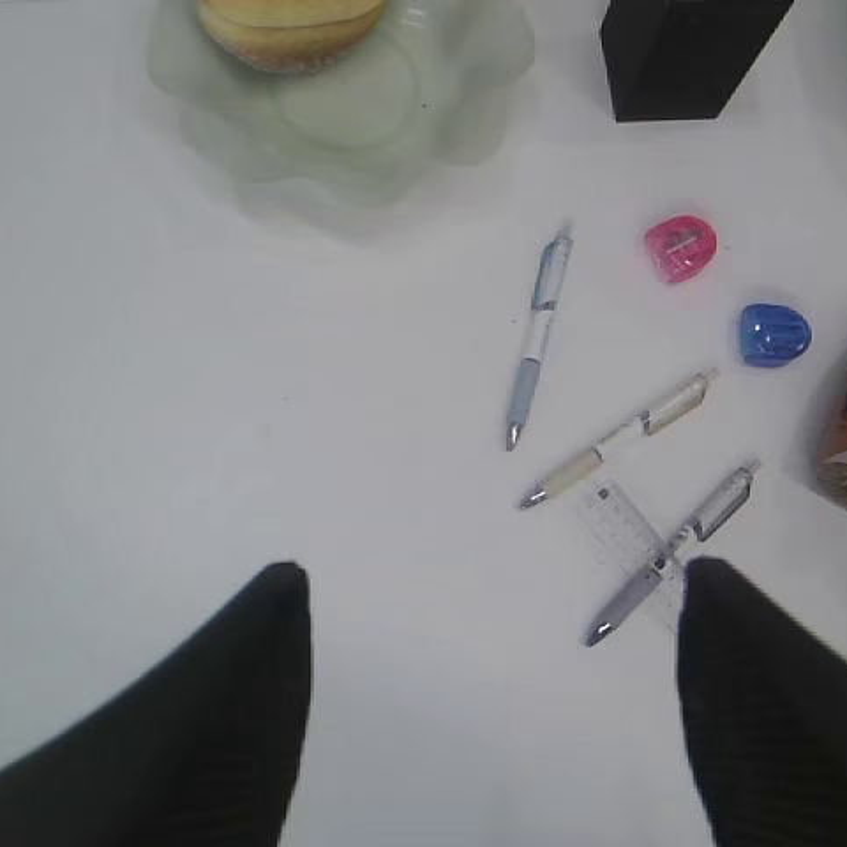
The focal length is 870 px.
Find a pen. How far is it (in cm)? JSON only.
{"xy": [554, 260], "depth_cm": 52.4}
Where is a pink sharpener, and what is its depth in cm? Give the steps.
Location: (683, 242)
Opposite edges: (653, 262), (713, 232)
Size in pixels = sqrt((713 - 653)^2 + (262 - 232)^2) = 67 px
Physical size ≈ 4.0 cm
Depth = focal length * physical size / size in pixels = 870 * 4.0 / 67 = 51.9 cm
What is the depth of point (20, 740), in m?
0.43
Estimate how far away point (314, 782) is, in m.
0.44
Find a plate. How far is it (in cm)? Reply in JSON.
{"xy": [417, 96], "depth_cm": 54.8}
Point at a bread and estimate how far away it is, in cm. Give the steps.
Location: (284, 36)
Opposite edges: (210, 36), (364, 36)
Size in pixels = 364 - 210 = 154 px
Physical size ≈ 9.1 cm
Depth = focal length * physical size / size in pixels = 870 * 9.1 / 154 = 51.4 cm
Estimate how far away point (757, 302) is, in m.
0.55
